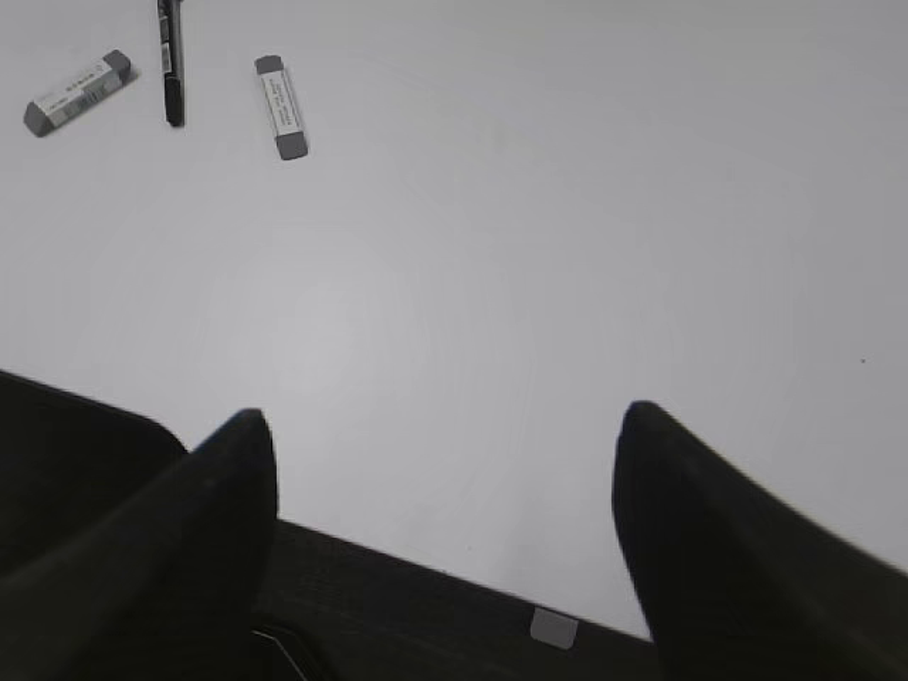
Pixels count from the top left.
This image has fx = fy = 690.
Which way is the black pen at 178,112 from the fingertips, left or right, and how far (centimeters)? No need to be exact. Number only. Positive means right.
-14
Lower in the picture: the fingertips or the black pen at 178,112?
The fingertips
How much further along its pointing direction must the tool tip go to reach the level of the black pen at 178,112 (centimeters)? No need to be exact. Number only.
30
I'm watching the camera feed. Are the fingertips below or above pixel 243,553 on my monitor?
Above
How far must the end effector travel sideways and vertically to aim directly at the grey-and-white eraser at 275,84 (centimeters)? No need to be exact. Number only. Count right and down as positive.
-9, -3
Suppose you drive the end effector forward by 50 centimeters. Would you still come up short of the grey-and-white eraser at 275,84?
Nope
